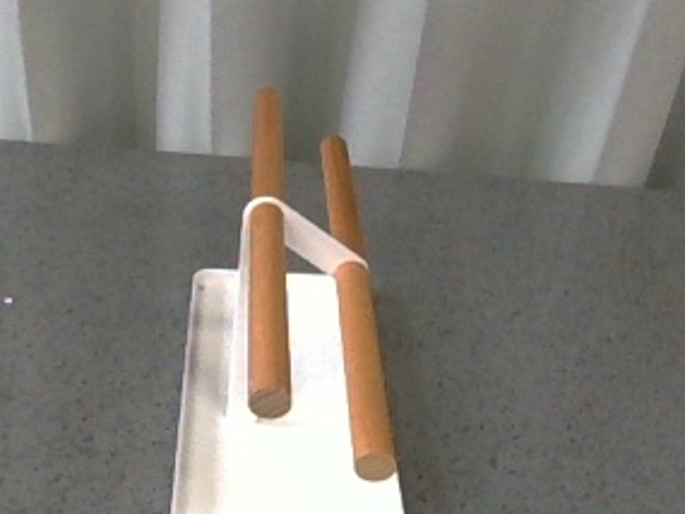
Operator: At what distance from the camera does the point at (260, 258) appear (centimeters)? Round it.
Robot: 39 cm
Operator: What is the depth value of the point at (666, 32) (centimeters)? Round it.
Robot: 70 cm
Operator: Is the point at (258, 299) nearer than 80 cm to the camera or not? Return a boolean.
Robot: True
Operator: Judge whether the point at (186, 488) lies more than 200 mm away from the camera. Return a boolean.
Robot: True
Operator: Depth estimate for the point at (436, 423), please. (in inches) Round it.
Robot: 20 in
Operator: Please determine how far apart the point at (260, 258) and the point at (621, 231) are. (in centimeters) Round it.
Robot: 40 cm
